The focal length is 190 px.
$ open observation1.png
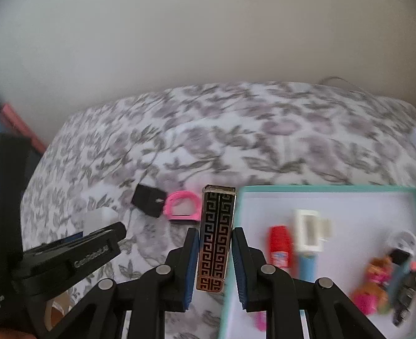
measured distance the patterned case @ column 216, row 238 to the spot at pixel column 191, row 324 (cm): 16.7
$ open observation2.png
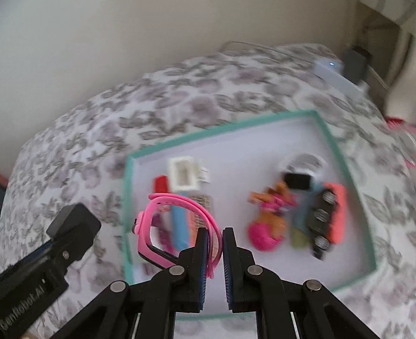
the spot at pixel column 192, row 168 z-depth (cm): 24.2
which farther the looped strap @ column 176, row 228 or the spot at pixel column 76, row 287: spot at pixel column 76, row 287
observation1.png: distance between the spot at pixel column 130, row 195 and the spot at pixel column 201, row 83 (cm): 34.1
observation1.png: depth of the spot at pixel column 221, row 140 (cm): 32.6
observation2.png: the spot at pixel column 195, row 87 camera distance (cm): 36.0
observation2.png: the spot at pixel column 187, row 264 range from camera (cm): 8.2
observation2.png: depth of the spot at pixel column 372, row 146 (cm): 21.6
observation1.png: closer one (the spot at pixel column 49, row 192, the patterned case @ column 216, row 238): patterned case @ column 216, row 238
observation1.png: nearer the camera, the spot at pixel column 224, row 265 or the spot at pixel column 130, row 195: spot at pixel column 224, row 265
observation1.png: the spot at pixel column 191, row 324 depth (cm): 18.3
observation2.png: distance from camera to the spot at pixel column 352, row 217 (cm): 17.8
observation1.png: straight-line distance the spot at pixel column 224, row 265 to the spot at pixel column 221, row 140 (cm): 23.9
